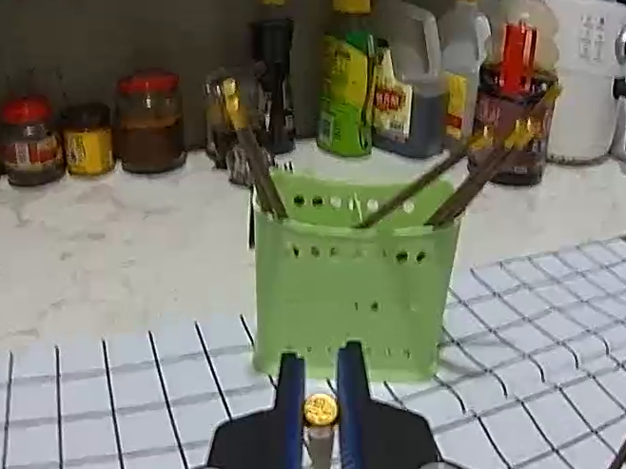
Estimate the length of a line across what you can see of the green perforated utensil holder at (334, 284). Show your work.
Real size ≈ 13.3 cm
Opposite edges: (256, 273), (449, 279)
Size in the image = √((449 − 256)² + (279 − 273)²) = 193 px
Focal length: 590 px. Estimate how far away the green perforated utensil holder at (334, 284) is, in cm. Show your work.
Depth = focal length × real size / size in the image = 590 × 13.3 / 193 = 40.7 cm
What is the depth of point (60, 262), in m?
0.565
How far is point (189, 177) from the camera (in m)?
0.782
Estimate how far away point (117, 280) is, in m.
0.543
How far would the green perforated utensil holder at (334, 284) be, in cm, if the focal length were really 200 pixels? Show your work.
Depth = focal length × real size / size in the image = 200 × 13.3 / 193 = 13.8 cm
